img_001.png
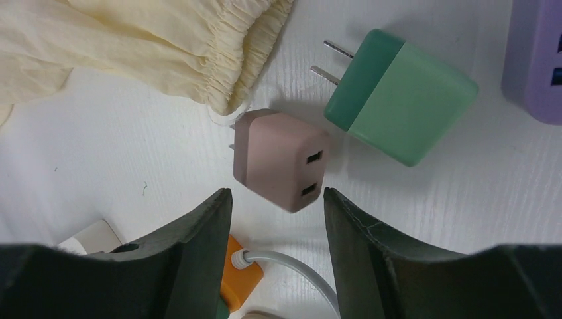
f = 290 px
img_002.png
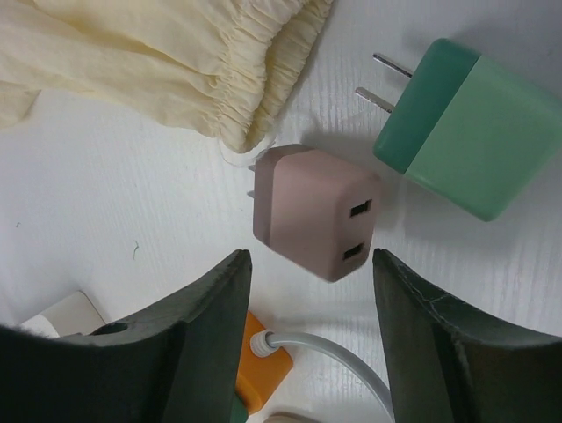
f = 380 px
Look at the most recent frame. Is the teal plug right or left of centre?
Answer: Right.
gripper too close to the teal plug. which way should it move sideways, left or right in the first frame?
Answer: Left.
